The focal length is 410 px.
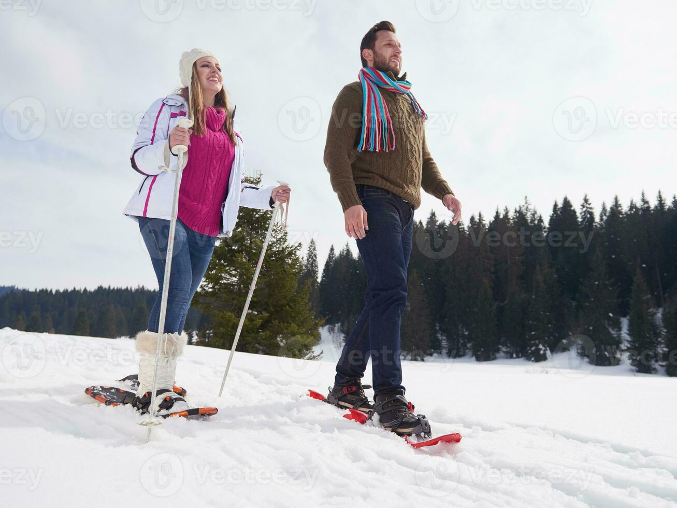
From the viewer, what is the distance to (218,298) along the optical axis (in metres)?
14.6

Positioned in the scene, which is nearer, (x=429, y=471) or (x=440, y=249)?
(x=429, y=471)

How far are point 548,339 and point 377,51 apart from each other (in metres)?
40.6

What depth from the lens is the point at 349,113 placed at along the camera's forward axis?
2.59 metres

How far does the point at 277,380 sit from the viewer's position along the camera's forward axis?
3322 millimetres

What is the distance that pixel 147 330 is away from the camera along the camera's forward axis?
94.3 inches

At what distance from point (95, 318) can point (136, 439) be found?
7379cm

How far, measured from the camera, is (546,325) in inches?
1470

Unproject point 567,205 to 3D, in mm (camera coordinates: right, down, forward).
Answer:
(25896, -5490, 46797)

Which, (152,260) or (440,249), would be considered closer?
(152,260)

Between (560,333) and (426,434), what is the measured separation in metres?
42.5

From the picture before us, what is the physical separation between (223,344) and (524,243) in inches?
1579

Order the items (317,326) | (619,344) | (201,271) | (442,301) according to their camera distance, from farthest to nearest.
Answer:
(442,301)
(619,344)
(317,326)
(201,271)

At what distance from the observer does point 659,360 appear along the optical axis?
101 feet

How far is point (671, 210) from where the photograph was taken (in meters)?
42.4

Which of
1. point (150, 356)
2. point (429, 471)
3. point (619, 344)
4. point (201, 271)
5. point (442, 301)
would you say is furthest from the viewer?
point (442, 301)

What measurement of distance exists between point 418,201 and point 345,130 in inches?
25.8

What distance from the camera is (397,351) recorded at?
91.2 inches

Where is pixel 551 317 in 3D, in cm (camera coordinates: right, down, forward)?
(1960, 582, 3799)

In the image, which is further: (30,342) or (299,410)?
(30,342)

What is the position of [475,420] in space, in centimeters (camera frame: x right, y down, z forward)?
(79, 96, 239)

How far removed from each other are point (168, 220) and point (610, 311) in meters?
41.6

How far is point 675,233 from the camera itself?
134 feet
